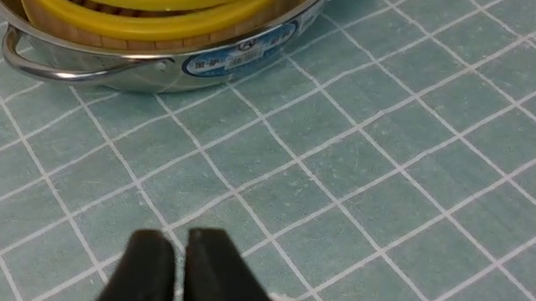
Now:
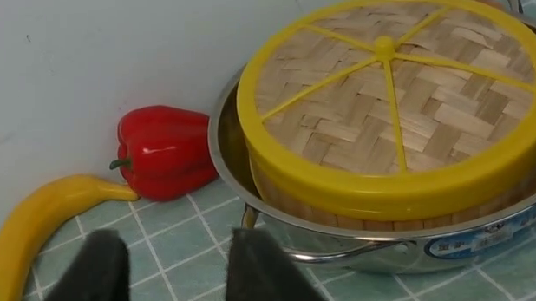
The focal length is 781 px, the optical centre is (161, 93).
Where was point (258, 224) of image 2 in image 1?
[21, 46]
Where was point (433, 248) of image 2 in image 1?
[190, 66]
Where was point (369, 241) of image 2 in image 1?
[129, 59]
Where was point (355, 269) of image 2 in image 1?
[118, 89]
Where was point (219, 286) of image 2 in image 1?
out of view
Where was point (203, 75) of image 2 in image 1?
out of view
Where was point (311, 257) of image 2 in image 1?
[73, 75]
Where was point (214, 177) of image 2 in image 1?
out of view
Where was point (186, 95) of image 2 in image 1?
out of view
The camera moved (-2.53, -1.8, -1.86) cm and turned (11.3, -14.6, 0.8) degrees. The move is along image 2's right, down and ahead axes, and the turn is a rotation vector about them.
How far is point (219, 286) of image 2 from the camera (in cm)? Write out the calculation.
Match in image 1: out of view, so can't triangulate
Depth ≈ 56.5 cm
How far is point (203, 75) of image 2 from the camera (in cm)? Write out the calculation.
Match in image 1: out of view, so can't triangulate
Depth ≈ 68.3 cm
